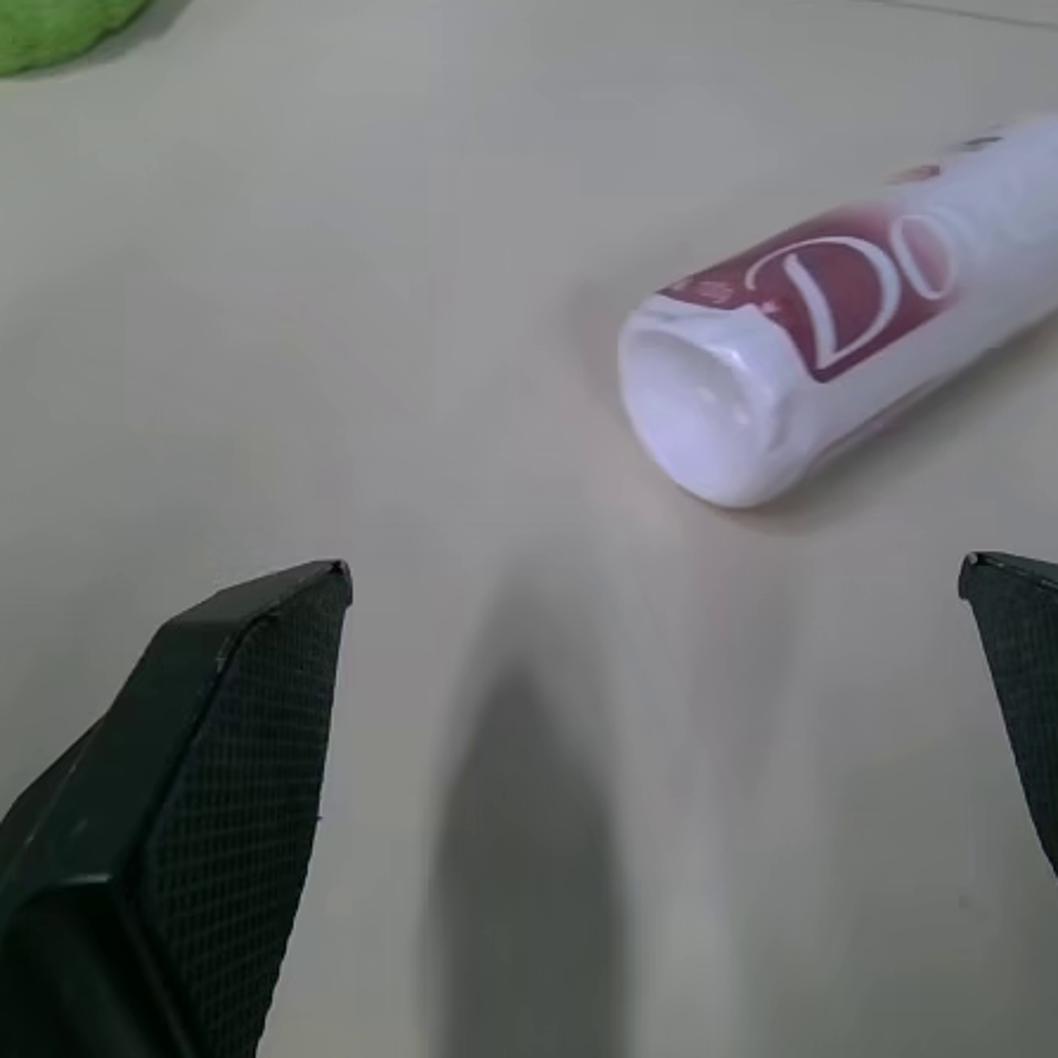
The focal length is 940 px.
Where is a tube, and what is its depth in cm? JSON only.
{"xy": [912, 289], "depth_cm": 14.2}
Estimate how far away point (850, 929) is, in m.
0.108
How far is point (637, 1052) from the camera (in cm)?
10.1
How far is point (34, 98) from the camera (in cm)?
22.2
